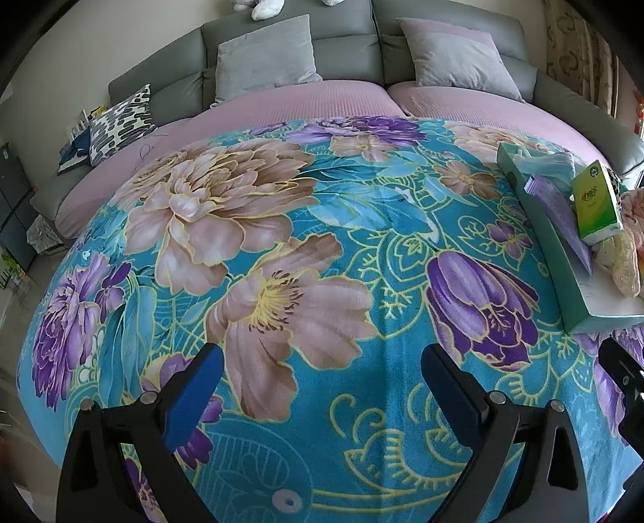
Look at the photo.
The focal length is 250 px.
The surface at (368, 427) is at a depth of 4.2 inches.
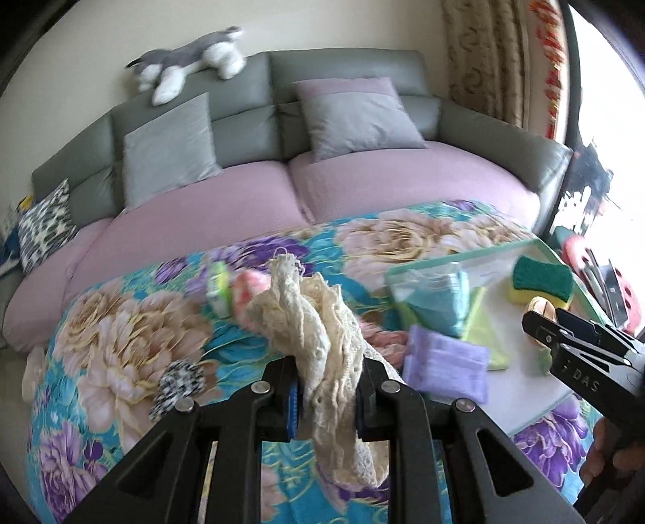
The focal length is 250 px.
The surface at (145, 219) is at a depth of 22.7 inches.
